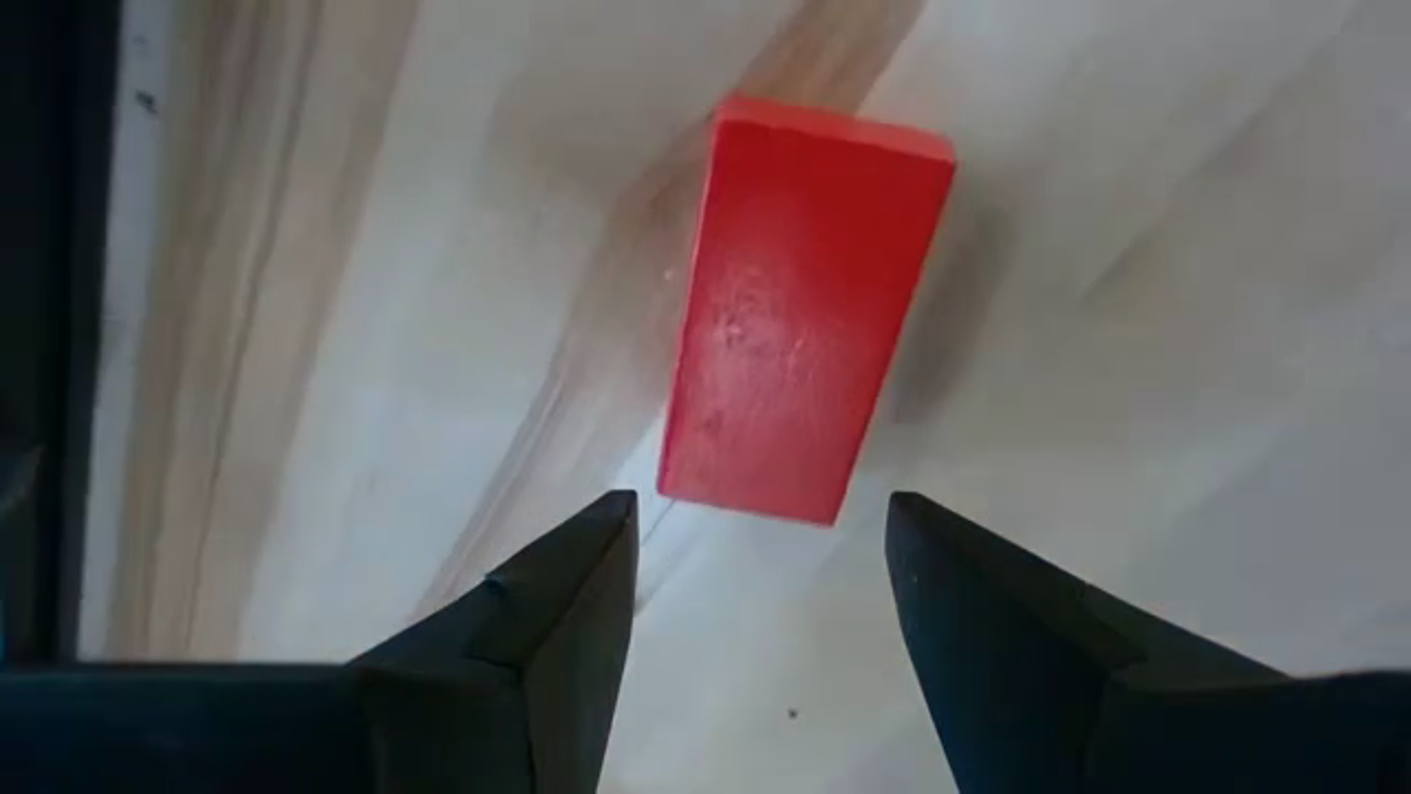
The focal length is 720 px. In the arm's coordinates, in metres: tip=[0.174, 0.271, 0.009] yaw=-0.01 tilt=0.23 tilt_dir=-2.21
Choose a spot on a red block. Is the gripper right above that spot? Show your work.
Red block: pixel (805, 312)
Spot straight below the gripper: (778, 507)
Error right in the picture ≈ 0.003 m
Error up in the picture ≈ 0.034 m
Picture right, in the arm's axes = (cos(yaw), sin(yaw)) = (cos(-0.01), sin(-0.01)) = (1.000, -0.010)
Picture up, in the arm's axes = (-sin(yaw), cos(yaw)) = (0.010, 1.000)
Move = error right × picture right + error up × picture up = 0.003 × (1.000, -0.010) + 0.034 × (0.010, 1.000) = (0.003, 0.034) m
New position = tip + move = (0.174, 0.271) + (0.003, 0.034) = (0.177, 0.305) m
Distance to move = √(0.003² + 0.034²) = 0.034 m
Lined up (within 0.02 m)? 0.034 ≥ 0.02, so no
